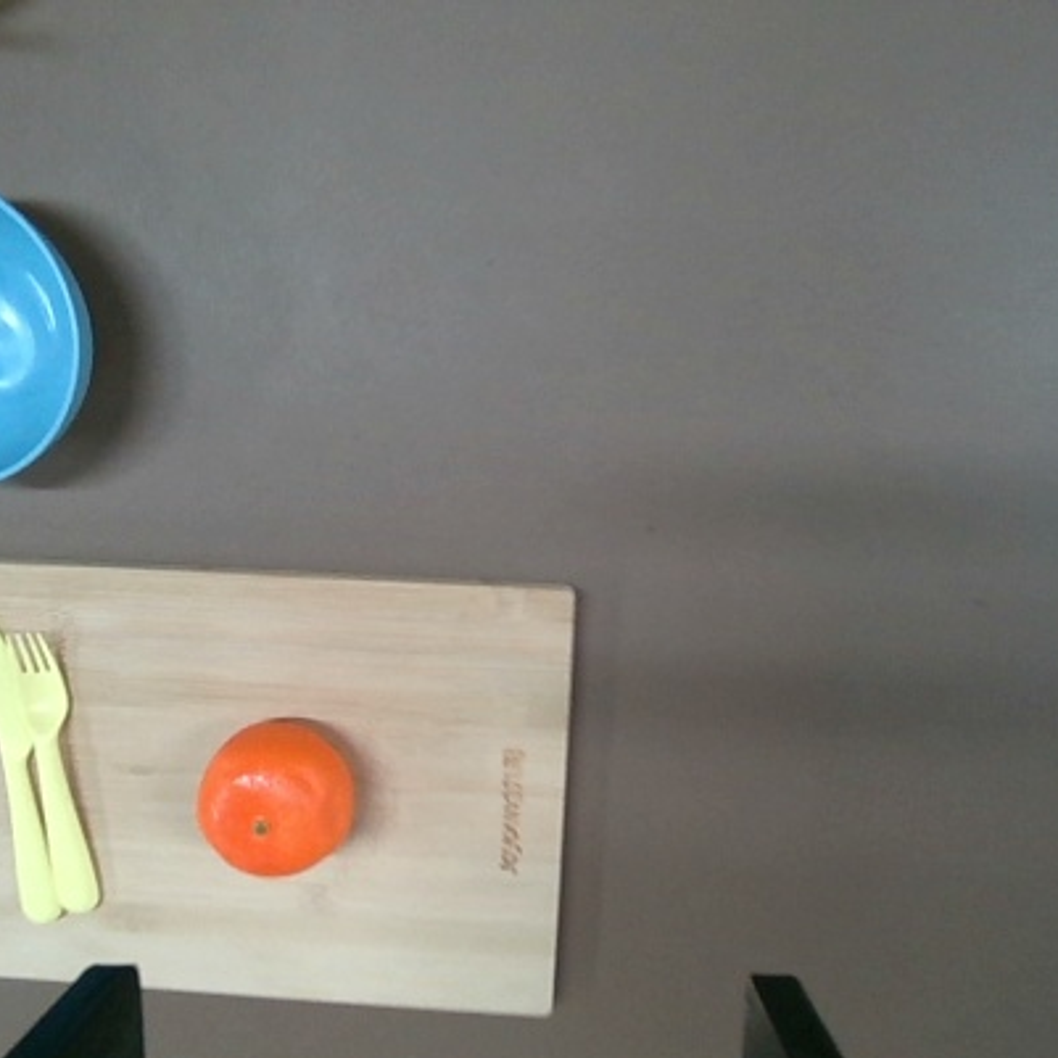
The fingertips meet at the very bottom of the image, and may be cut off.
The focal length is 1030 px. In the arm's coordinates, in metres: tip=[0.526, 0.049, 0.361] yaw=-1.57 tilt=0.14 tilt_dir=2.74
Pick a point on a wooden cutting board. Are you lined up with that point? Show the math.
Wooden cutting board: pixel (373, 924)
Where the gripper would land: (526, 618)
Gap right in the picture ≈ -0.087 m
Gap up in the picture ≈ -0.170 m
Picture right, in the arm's axes = (cos(yaw), sin(yaw)) = (cos(-1.57), sin(-1.57)) = (0.001, -1.000)
Picture up, in the arm's axes = (-sin(yaw), cos(yaw)) = (1.000, 0.001)
Move = gap right × picture right + gap up × picture up = -0.087 × (0.001, -1.000) + (-0.170) × (1.000, 0.001) = (-0.170, 0.087) m
Goal = tip + move = (0.526, 0.049) + (-0.170, 0.087) = (0.356, 0.136) m
Distance to move = √((-0.170)² + 0.087²) = 0.191 m
Lined up (within 0.02 m)? 0.191 ≥ 0.02, so no
